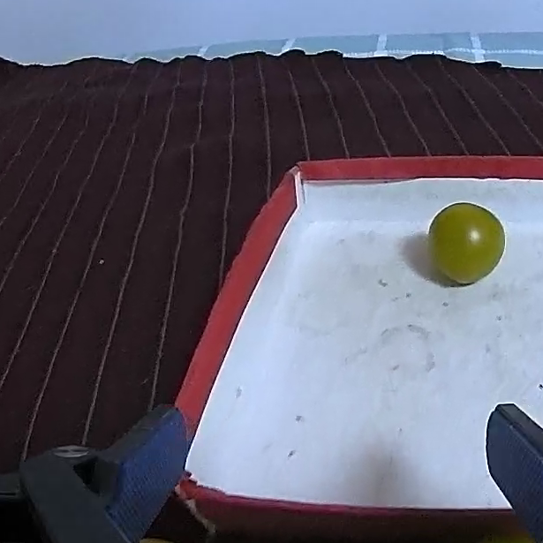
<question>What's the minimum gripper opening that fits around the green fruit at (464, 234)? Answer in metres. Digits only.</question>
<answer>0.033</answer>
